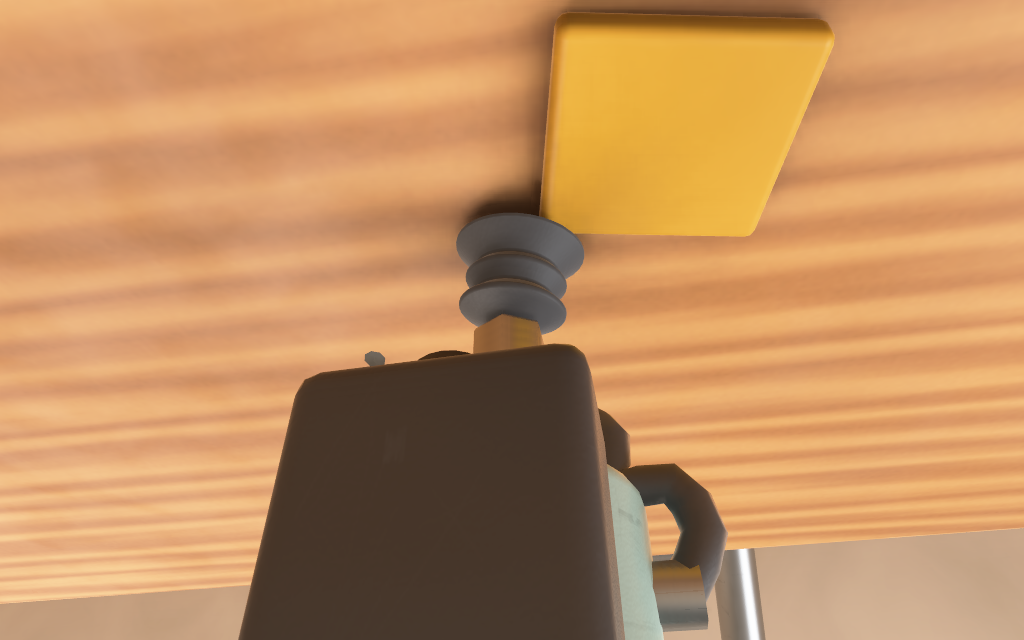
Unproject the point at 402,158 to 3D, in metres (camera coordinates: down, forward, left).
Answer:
(-0.028, 0.116, 0.019)

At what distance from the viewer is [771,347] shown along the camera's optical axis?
6.29 inches

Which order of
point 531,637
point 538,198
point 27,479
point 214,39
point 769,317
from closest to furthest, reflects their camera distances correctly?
point 531,637
point 214,39
point 538,198
point 769,317
point 27,479

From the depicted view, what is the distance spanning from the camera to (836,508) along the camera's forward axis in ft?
0.768

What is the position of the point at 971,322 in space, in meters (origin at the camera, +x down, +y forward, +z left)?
(0.001, 0.153, -0.105)

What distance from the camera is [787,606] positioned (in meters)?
1.700

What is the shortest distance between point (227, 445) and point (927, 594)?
1947mm

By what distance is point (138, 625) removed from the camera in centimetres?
201.7

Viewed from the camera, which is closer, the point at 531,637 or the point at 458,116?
the point at 531,637

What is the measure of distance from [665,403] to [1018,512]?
0.158 m

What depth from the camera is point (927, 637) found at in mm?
1599

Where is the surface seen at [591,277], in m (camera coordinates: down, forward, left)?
(-0.009, 0.140, -0.017)

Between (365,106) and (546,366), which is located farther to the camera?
(365,106)

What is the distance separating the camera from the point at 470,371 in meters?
0.067

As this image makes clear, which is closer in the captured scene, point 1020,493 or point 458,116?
point 458,116

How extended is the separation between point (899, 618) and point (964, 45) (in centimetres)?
193.3

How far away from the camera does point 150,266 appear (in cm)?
13.7

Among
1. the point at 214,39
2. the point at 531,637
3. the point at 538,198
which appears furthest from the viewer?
the point at 538,198

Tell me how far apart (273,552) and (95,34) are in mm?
84

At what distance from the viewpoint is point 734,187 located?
114 mm

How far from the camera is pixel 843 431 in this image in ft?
0.629

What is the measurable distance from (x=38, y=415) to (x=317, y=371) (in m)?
0.084

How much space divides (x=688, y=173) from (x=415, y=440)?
0.072m
